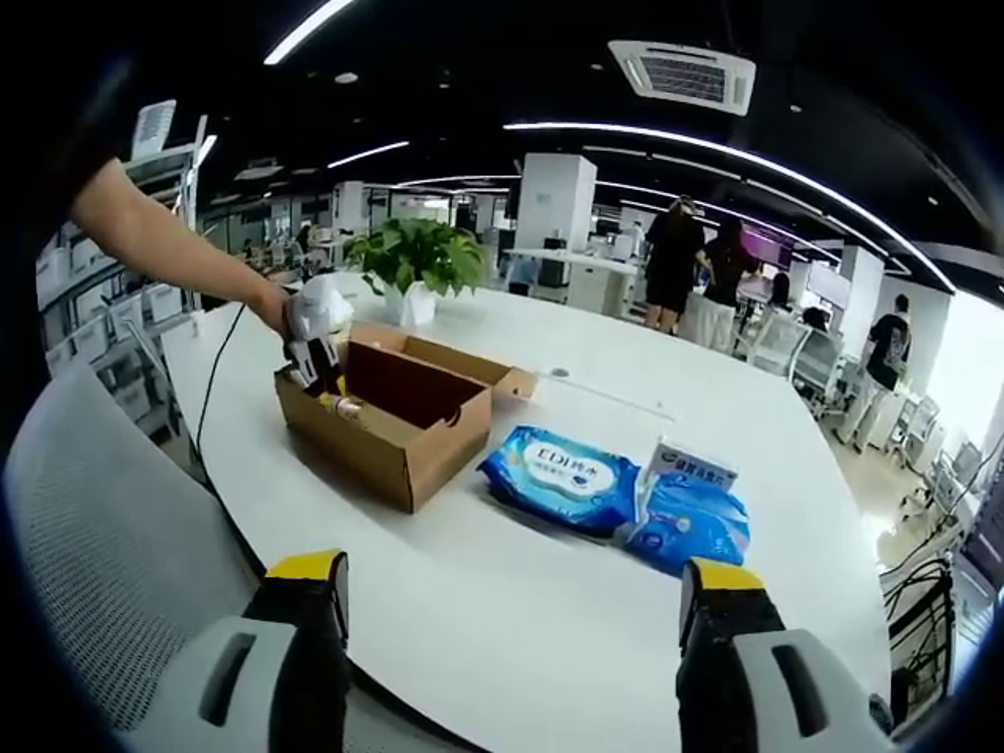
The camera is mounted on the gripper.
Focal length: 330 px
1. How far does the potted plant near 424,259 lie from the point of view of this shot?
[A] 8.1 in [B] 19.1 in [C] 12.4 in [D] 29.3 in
D
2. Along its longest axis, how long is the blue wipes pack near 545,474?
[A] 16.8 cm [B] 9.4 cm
A
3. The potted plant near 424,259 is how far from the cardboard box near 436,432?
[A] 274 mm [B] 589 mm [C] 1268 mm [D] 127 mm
B
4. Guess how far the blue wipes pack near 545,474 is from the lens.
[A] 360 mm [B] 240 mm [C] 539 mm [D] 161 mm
A
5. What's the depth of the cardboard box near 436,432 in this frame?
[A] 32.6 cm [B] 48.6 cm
A
